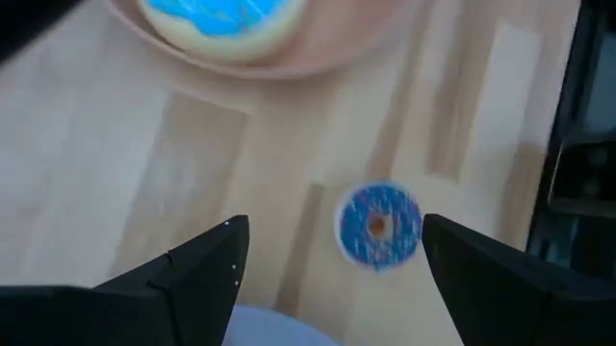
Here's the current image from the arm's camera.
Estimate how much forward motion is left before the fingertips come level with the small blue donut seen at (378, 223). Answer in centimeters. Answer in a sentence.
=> The along-axis distance from the fingertips to the small blue donut seen at (378, 223) works out to 5.5 cm.
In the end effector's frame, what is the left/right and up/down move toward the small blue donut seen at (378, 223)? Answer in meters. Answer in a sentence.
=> Aligning the claw with the small blue donut seen at (378, 223) in the gripper's own frame takes 0.027 m to the right and 0.027 m down.
